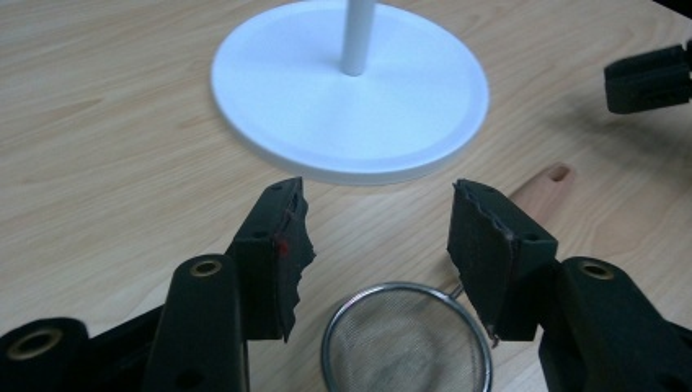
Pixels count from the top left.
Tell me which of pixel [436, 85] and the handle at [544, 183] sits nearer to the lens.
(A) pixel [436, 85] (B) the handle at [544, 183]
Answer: B
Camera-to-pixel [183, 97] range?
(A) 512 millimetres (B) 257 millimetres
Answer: B
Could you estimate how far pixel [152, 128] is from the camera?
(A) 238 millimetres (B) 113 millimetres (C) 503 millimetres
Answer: A
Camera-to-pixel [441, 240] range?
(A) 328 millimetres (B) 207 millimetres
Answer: B
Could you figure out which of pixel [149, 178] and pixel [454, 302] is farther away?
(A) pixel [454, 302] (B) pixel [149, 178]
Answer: B
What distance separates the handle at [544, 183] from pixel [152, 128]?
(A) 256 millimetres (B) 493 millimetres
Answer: A
